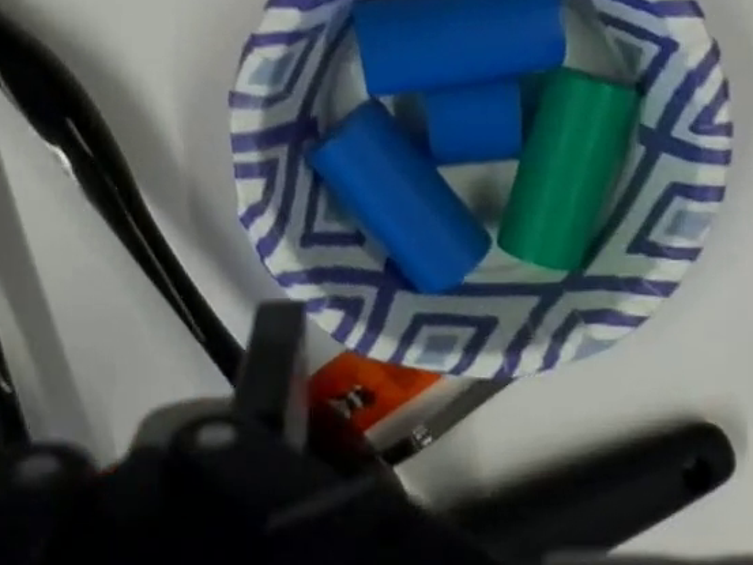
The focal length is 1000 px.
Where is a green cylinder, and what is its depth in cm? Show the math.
Location: (572, 168)
Edges: (538, 268), (591, 74)
Apparent size = √((591 - 538)² + (268 - 74)²) = 201 px
Actual size ≈ 6.1 cm
Depth = focal length · actual size / apparent size = 1000 · 6.1 / 201 = 30.3 cm
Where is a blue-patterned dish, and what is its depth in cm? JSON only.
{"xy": [678, 211], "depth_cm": 30.7}
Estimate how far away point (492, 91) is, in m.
0.307
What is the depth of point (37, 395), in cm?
35.3
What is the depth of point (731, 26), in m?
0.321
